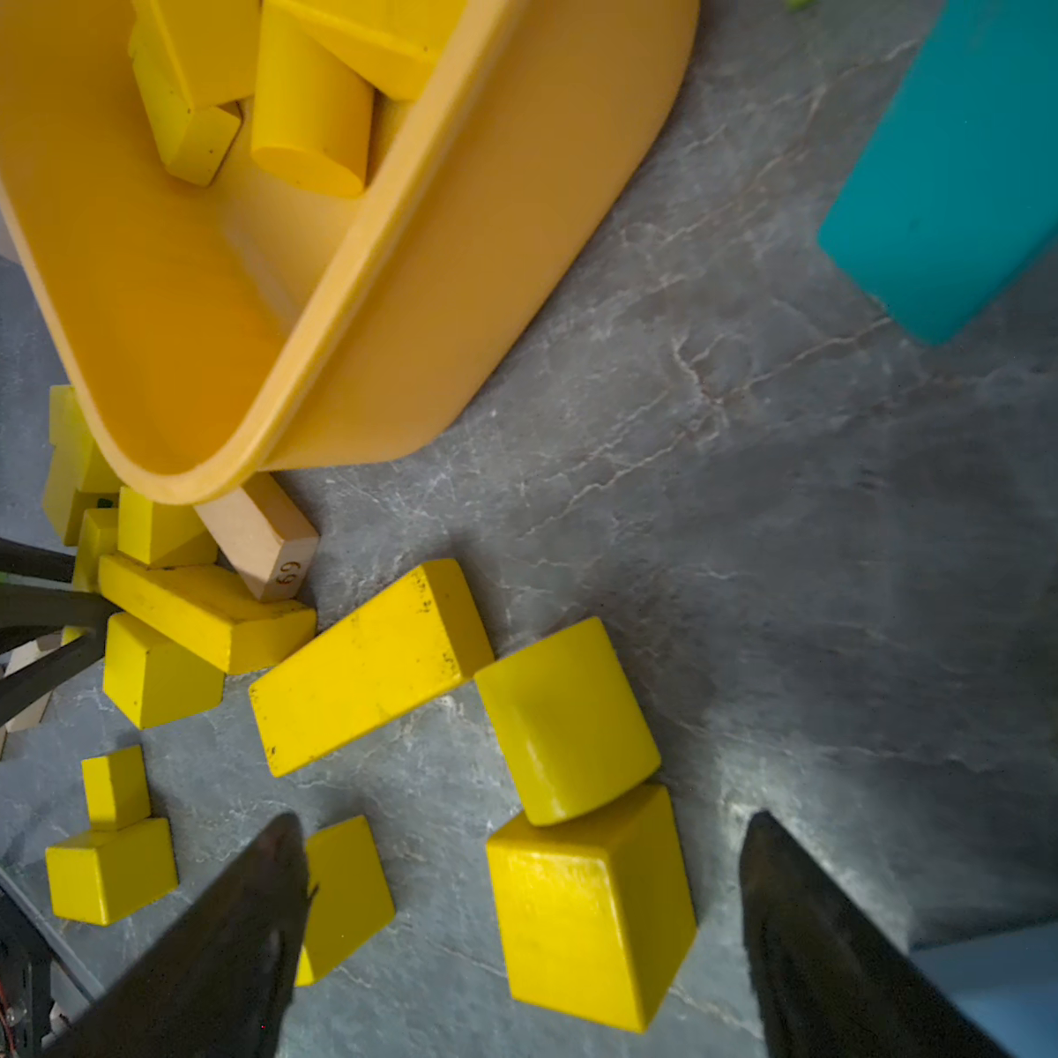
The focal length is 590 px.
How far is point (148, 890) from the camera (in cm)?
24.8
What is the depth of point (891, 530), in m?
0.106
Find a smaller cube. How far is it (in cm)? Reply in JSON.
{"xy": [350, 909], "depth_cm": 17.1}
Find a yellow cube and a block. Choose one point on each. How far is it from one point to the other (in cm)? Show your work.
Yellow cube: pixel (562, 707), depth ≈ 11.6 cm
Block: pixel (592, 883), depth ≈ 10.8 cm
Difference across the image ≈ 2.8 cm
Depth difference = 11.6 − 10.8 = 0.8 cm
Straight-line distance = √(difference across the image² + depth difference²) = √(2.8² + 0.8²) = 2.9 cm
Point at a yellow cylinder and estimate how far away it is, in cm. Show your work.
Location: (309, 145)
Edge pixels: (255, 95), (371, 107)
Apparent span = √((371 − 255)² + (107 − 95)²) = 117 px
True span ≈ 3.0 cm
Distance = focal length × true span / apparent span = 590 × 3.0 / 117 = 15.1 cm
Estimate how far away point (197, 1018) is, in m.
0.074
